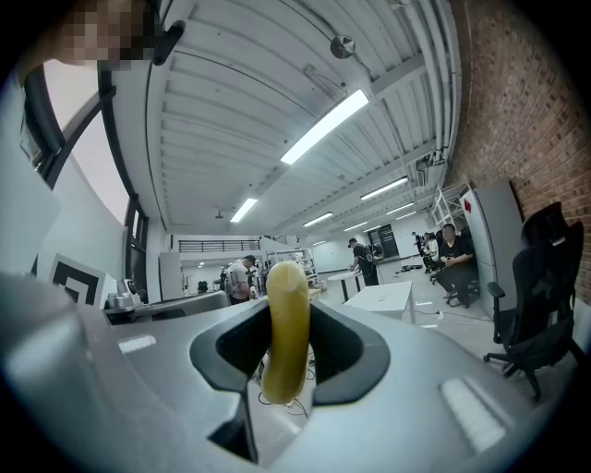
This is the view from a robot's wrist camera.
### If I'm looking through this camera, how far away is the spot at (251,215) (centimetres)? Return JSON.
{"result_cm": 364.4}

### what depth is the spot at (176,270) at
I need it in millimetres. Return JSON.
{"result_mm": 2202}

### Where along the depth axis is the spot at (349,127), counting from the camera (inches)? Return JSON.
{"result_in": 59.7}

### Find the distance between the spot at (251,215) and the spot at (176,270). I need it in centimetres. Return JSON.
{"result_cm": 219.7}

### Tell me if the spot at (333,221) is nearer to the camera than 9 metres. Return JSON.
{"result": true}

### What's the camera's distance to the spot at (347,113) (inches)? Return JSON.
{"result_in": 38.6}

